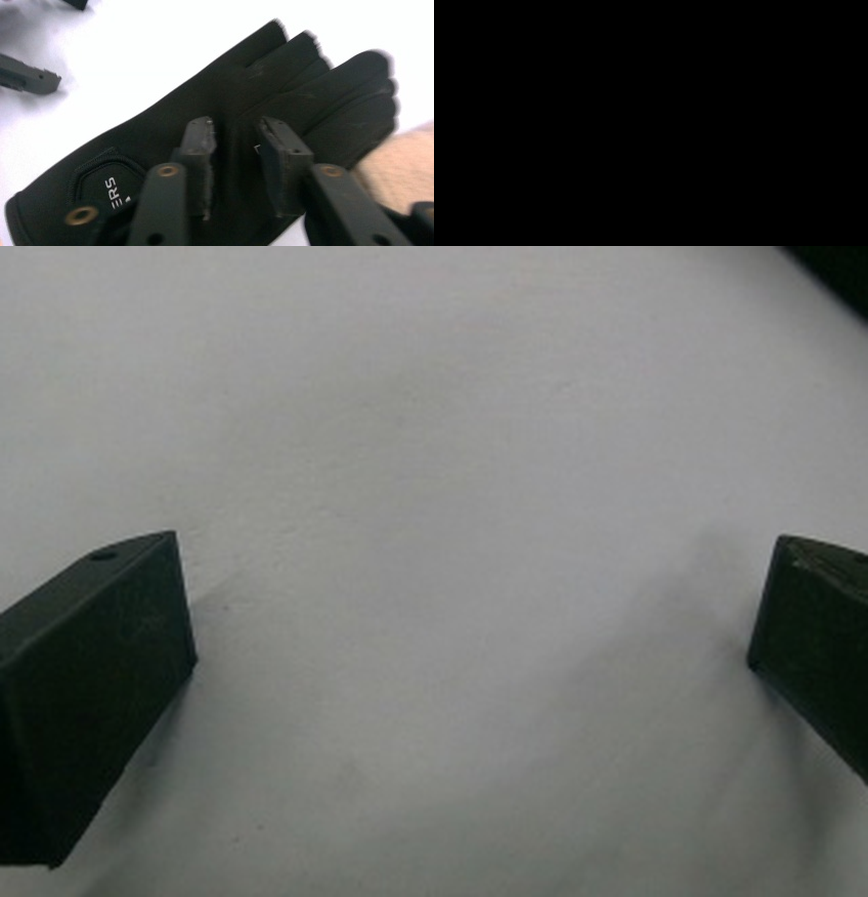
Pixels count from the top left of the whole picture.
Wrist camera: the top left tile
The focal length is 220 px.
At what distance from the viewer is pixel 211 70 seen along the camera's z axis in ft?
0.551

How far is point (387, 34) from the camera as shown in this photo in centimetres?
19.1

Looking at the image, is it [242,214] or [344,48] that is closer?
[242,214]

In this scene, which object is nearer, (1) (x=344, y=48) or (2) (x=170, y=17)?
(1) (x=344, y=48)

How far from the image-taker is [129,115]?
0.540 feet

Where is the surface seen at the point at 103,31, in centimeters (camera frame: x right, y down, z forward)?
(-10.3, -8.2, 20.0)

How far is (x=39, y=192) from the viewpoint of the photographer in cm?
11.6

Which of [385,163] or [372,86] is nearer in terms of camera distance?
[385,163]

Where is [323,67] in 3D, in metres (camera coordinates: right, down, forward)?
(0.080, -0.041, 0.165)

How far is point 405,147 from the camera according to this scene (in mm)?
128

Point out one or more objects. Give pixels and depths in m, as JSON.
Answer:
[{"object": "black glove", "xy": [154, 139], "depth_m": 0.148}]

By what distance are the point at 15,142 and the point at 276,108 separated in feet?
0.607

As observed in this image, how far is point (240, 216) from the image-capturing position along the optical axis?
114mm

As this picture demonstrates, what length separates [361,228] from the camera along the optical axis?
48mm

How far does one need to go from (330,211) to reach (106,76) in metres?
0.181

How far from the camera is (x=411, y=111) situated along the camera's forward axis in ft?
0.516

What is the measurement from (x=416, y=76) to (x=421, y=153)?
0.081 m

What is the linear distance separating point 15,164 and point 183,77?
0.131 metres
